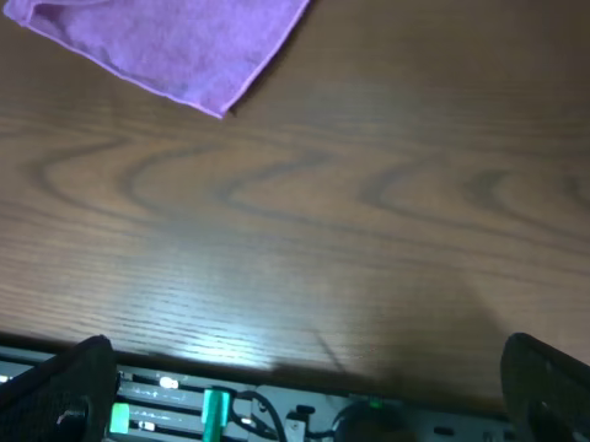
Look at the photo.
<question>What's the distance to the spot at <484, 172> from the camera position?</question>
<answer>34.6 cm</answer>
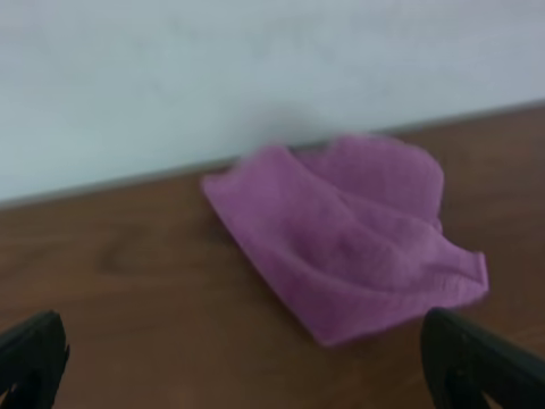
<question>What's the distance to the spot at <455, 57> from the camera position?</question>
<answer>38.7 cm</answer>
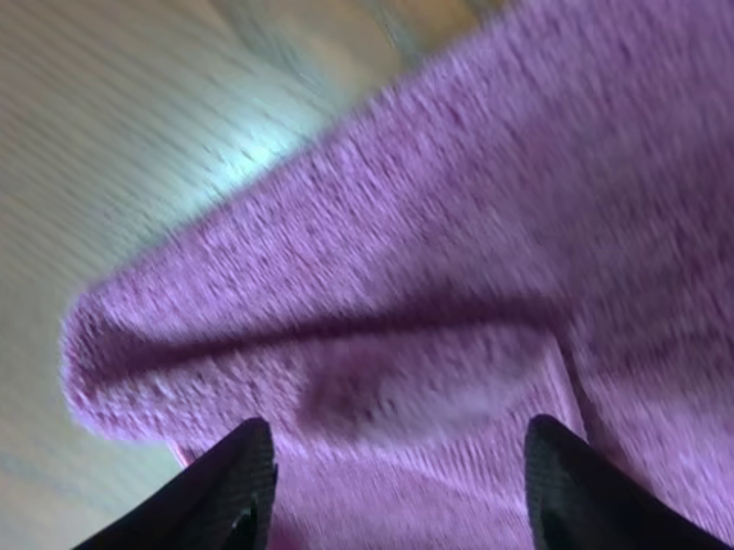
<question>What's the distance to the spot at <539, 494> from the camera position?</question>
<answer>8.6 cm</answer>
